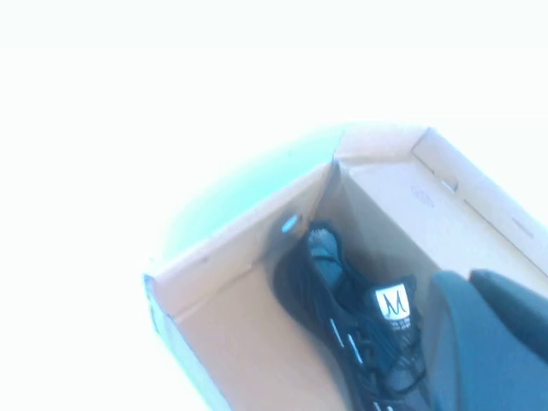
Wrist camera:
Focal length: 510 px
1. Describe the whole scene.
An open cardboard box with a beige inside sits against a very bright, washed-out white background. Inside it are some dark items, seemingly in shiny black wrapping, with a white label marked with a letter M. Part of a dark grey gripper shows at the lower right.
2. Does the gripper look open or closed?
Hard to tell, only partly in view
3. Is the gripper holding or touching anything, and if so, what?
Nothing that can be seen
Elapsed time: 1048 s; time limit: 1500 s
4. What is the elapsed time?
The elapsed time is 1048 s.
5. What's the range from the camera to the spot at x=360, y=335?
Around 0.467 m
